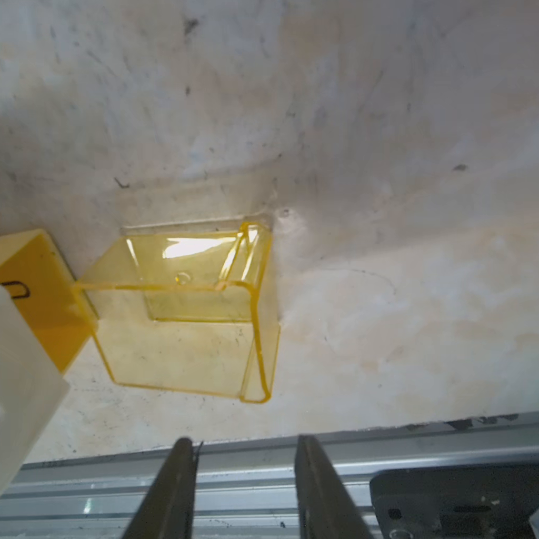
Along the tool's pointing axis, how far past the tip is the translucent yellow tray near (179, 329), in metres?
The translucent yellow tray near (179, 329) is 0.053 metres ahead.
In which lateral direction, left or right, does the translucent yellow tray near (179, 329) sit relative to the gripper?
For the translucent yellow tray near (179, 329), it's left.
